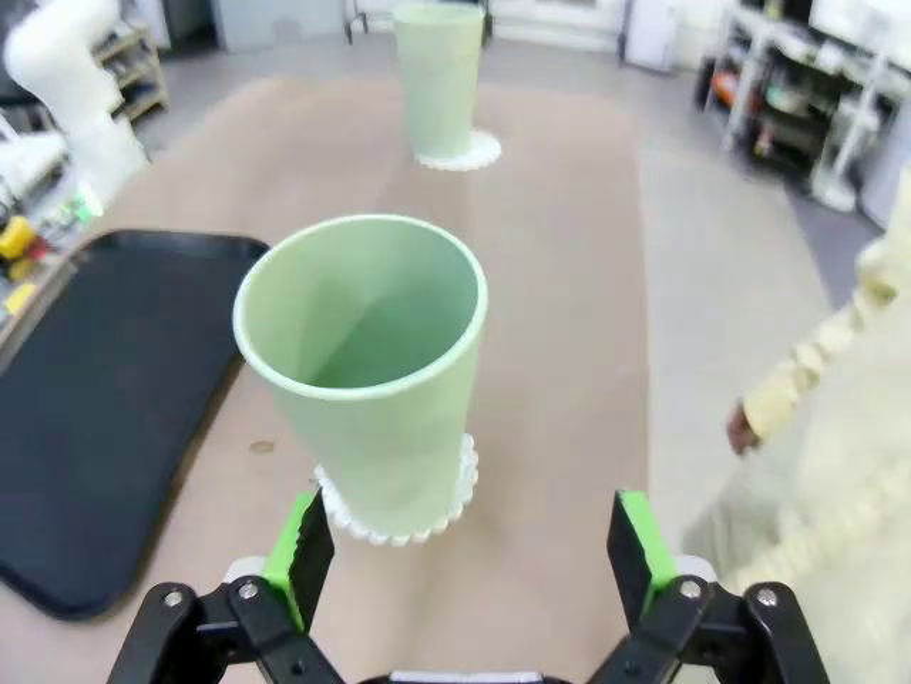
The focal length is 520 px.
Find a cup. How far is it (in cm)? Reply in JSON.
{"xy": [362, 312], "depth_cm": 22.3}
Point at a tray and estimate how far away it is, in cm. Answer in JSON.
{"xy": [118, 362], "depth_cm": 35.1}
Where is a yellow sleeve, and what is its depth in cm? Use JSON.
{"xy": [770, 405], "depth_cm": 50.0}
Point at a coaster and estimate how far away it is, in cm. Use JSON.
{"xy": [486, 148], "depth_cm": 53.4}
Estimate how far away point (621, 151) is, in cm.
54.3
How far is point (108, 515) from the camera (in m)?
0.273
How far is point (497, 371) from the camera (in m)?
0.347
